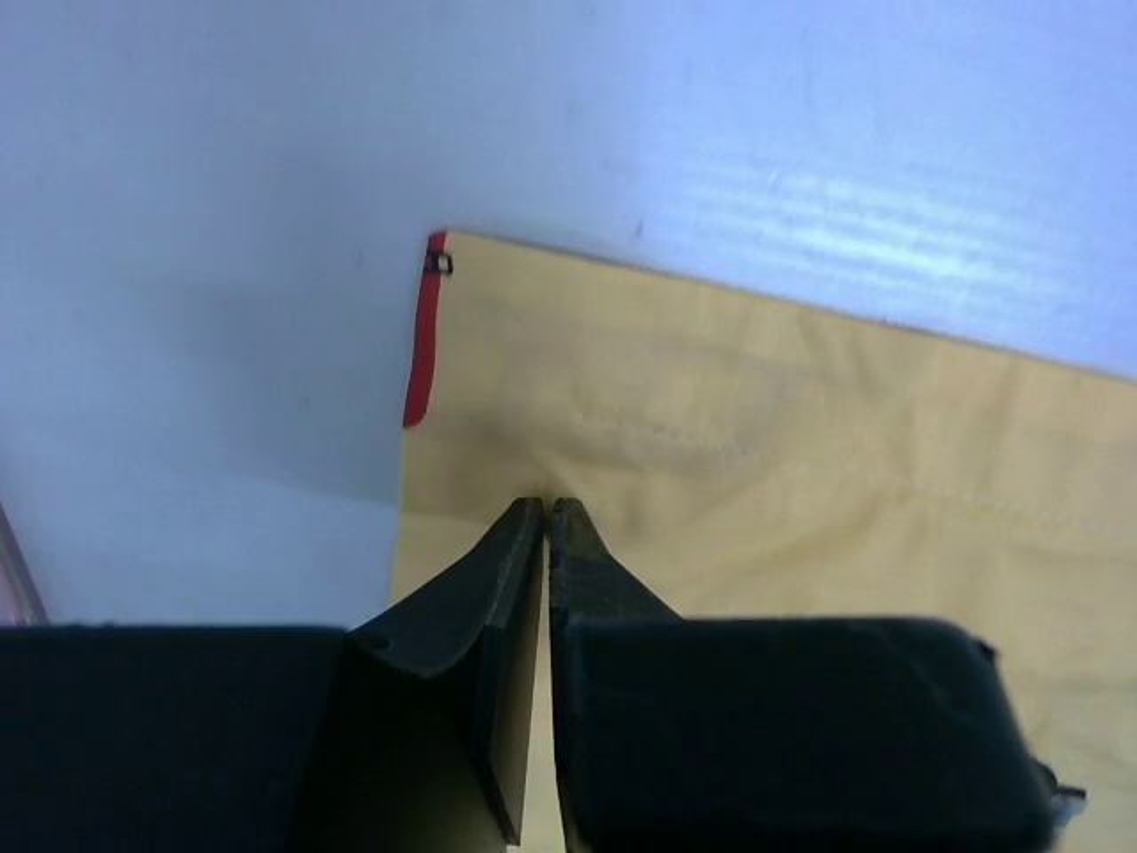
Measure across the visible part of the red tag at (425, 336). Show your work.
Actual span ≈ 3.9 cm
Opposite edges: (410, 426), (444, 232)
Span in pixels = sqrt((444 - 410)^2 + (426 - 232)^2) = 197 px
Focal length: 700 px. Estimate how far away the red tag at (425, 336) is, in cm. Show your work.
Depth = focal length * actual span / span in pixels = 700 * 3.9 / 197 = 13.9 cm
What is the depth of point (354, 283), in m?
0.133
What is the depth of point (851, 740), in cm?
3.1
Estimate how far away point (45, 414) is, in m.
0.146
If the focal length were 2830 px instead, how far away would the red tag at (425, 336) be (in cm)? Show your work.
Depth = focal length * actual span / span in pixels = 2830 * 3.9 / 197 = 56.0 cm
